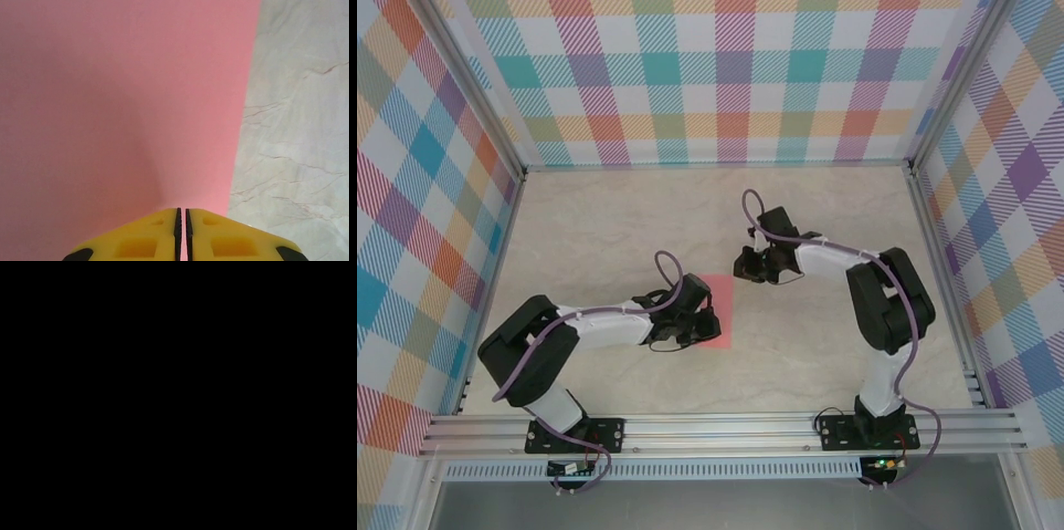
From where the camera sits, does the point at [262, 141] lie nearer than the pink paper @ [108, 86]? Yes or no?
No
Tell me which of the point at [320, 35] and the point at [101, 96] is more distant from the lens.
The point at [320, 35]
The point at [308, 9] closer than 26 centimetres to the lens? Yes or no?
Yes
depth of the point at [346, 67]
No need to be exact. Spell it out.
Fifteen centimetres
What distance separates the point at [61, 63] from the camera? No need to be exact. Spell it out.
Seven centimetres
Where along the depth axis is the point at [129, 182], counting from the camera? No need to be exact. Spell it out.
Nine centimetres
